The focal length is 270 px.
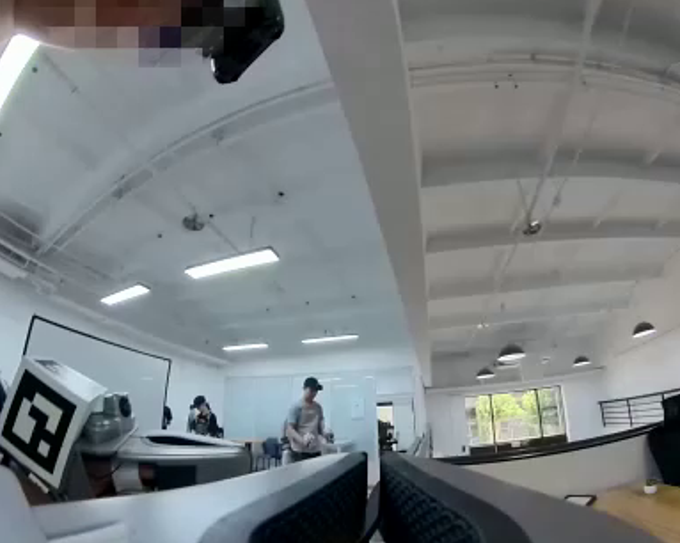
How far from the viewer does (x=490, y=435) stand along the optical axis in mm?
5053

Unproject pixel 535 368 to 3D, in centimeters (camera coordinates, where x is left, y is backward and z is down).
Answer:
(-490.2, -535.6, 227.2)

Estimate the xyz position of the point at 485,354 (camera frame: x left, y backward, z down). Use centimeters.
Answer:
(-380.7, -613.1, 206.8)

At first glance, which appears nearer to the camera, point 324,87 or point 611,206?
point 324,87

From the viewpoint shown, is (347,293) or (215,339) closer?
(347,293)

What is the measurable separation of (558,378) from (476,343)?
234.6cm

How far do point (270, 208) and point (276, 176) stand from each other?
55.7cm

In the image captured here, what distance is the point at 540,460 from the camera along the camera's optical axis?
0.881 m

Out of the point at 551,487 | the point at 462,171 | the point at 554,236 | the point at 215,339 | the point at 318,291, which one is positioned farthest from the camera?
the point at 215,339

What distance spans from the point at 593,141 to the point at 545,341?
5373 millimetres

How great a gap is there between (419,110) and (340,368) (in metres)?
5.500

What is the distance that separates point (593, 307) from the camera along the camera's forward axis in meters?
4.780

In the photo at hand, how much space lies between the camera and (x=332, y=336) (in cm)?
577.8

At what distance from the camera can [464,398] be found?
575.6 cm

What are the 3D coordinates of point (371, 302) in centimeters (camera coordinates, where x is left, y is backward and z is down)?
(-70.9, -596.1, 68.4)

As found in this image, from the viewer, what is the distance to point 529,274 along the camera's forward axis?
474.6cm

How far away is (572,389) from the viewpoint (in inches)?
184.46

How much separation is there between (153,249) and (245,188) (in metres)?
2.284

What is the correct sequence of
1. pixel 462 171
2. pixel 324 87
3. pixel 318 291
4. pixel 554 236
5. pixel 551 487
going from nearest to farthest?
pixel 551 487, pixel 324 87, pixel 462 171, pixel 554 236, pixel 318 291

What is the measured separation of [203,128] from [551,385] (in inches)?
316.85

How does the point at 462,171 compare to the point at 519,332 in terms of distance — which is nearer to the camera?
the point at 462,171

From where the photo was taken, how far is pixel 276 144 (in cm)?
276.5

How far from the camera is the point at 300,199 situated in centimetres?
347.2
